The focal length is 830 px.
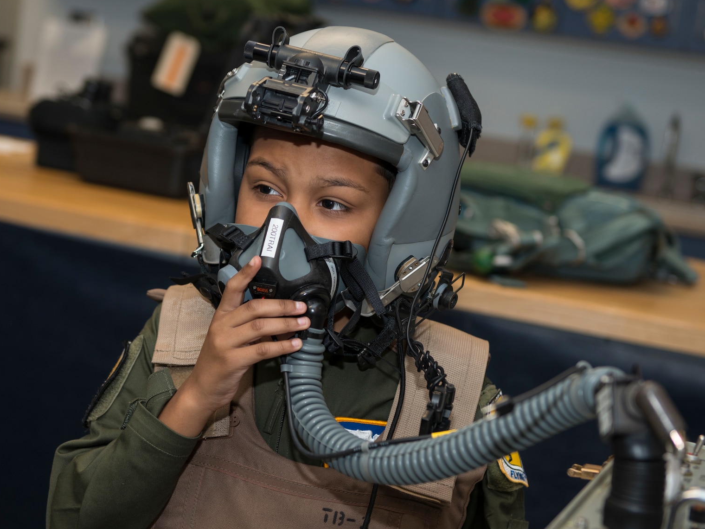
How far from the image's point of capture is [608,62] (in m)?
4.08

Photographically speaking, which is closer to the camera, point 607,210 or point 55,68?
point 607,210

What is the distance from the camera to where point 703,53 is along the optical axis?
3.79 metres

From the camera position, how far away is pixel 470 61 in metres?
4.30

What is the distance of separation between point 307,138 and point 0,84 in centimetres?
543

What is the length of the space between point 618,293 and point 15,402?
1439 mm

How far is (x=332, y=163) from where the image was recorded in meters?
1.10

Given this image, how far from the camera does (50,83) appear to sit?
4.31 meters

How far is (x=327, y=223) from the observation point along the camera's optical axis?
3.63ft

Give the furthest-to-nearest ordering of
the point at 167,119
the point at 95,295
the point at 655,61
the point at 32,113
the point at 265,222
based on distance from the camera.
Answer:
1. the point at 655,61
2. the point at 167,119
3. the point at 32,113
4. the point at 95,295
5. the point at 265,222

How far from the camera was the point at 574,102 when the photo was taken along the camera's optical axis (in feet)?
13.7

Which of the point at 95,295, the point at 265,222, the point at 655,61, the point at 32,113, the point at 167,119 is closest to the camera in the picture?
the point at 265,222

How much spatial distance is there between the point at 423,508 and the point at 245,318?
0.36 m

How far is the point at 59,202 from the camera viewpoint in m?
1.98

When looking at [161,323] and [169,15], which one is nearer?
[161,323]

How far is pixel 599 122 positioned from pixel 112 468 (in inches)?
141

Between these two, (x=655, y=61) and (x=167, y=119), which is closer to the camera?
(x=167, y=119)

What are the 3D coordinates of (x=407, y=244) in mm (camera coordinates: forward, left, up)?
(1140, -76, 27)

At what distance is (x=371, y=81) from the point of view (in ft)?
3.33

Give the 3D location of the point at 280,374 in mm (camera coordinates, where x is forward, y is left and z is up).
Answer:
(1209, 104, -160)

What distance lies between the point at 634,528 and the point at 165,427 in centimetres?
60

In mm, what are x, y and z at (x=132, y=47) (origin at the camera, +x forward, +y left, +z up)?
(3201, 845, 836)

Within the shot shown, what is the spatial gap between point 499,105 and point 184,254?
2.77m
